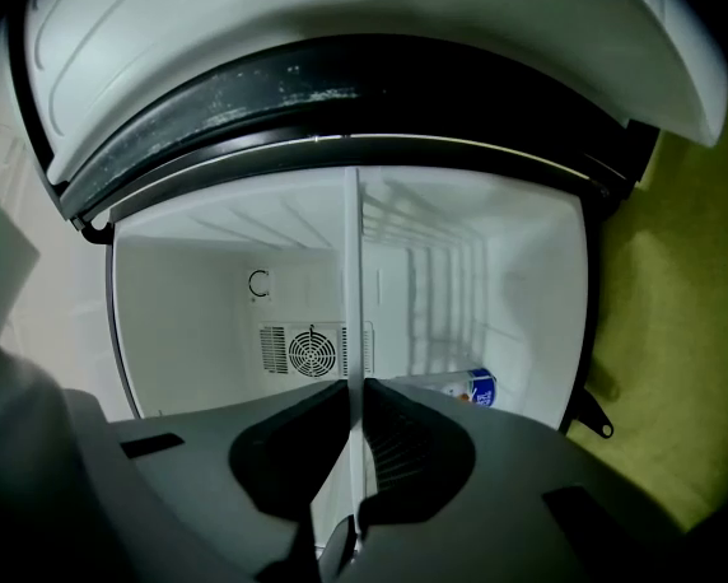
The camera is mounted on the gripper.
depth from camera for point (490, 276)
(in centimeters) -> 20.6 cm
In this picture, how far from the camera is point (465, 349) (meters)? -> 0.265 m
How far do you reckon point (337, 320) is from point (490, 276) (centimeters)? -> 22.9 cm
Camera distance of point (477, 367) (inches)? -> 9.1 in
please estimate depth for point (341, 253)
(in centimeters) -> 30.1 cm
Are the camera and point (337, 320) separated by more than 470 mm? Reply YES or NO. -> NO
